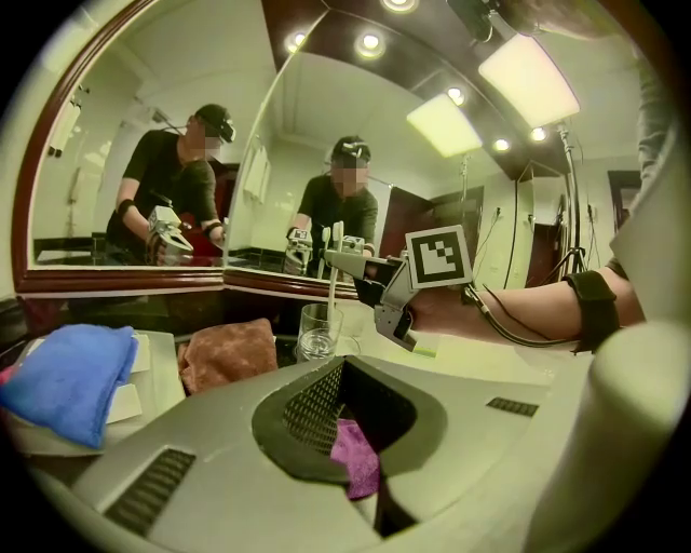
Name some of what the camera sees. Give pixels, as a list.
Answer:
- purple cloth (355, 456)

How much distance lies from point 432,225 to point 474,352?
2112 millimetres

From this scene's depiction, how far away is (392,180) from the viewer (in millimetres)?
1894

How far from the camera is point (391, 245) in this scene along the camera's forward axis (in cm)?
195.3

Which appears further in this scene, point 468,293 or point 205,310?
point 205,310

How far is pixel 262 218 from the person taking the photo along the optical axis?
4.957 ft

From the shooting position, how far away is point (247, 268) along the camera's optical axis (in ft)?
0.96

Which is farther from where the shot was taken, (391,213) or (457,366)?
(391,213)

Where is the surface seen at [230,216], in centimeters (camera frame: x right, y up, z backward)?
(-21.4, 10.9, -26.4)

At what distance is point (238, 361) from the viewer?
18.4 centimetres

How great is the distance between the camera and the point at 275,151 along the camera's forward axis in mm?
1411

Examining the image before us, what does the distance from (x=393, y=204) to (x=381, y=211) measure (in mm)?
181

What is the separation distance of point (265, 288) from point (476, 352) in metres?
0.59

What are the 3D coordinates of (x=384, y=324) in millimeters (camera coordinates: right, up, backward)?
(55, -67, -208)

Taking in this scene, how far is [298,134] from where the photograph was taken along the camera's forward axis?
4.677ft

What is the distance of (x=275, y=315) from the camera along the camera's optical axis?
12.58 inches

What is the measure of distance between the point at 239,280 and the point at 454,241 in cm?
34.8

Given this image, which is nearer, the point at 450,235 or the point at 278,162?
the point at 450,235
